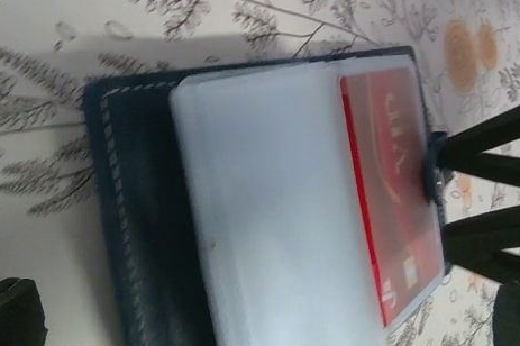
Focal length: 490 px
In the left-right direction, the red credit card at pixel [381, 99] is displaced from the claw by 0.041 m to the right.
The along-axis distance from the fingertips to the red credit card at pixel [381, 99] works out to 0.094 m.
